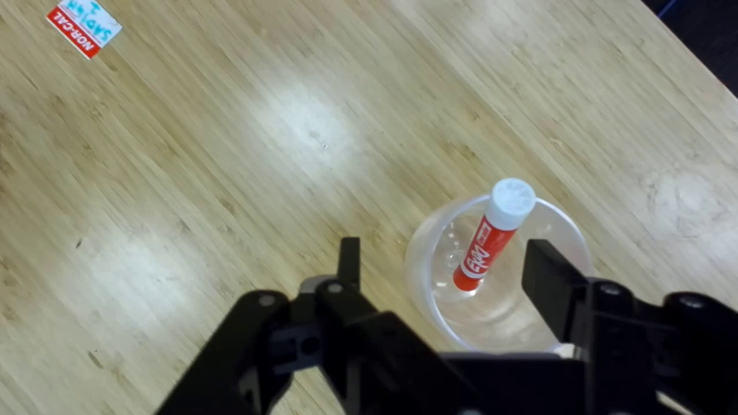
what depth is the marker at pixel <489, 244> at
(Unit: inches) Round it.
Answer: 8 in
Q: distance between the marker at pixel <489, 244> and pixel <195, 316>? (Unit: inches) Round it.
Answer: 9 in
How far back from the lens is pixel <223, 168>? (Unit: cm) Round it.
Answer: 33 cm
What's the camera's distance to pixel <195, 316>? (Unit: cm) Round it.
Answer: 33 cm
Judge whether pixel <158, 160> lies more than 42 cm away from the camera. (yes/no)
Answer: no
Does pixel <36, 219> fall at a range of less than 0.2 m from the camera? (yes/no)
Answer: no
